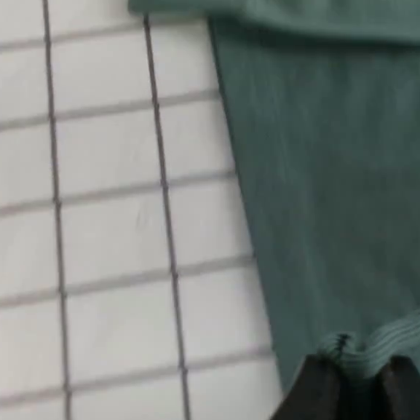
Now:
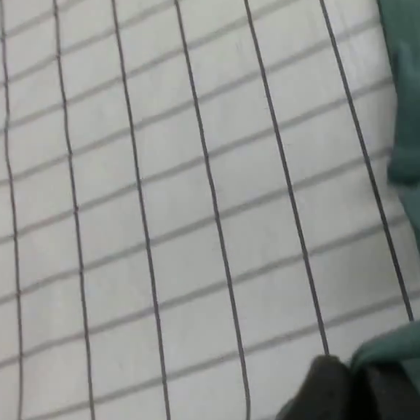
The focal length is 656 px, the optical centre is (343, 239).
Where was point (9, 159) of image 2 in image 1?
out of view
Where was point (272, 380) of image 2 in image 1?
out of view
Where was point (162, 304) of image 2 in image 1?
out of view
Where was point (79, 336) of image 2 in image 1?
out of view
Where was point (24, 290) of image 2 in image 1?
out of view
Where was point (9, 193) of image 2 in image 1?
out of view
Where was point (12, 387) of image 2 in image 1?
out of view
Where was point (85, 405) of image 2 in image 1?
out of view
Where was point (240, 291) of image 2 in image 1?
out of view
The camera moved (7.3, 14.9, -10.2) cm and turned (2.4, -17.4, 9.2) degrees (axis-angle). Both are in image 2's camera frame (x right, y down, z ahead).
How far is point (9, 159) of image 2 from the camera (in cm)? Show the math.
In image 1: out of view, so can't triangulate
Depth by eye ≈ 44.0 cm
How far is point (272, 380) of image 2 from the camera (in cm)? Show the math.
In image 1: out of view, so can't triangulate
Depth by eye ≈ 34.1 cm
